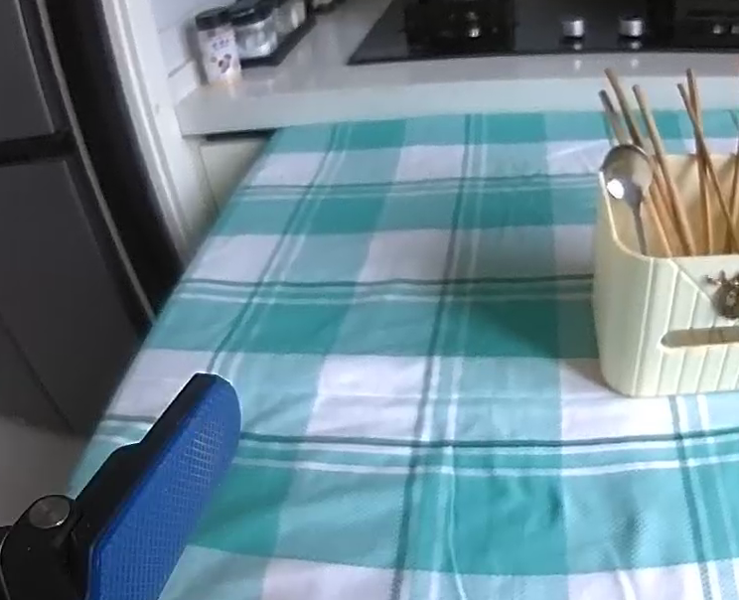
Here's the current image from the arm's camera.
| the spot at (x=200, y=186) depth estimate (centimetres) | 92.5 |
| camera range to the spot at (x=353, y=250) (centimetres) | 59.3 |
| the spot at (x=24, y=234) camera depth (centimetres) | 100.1 |
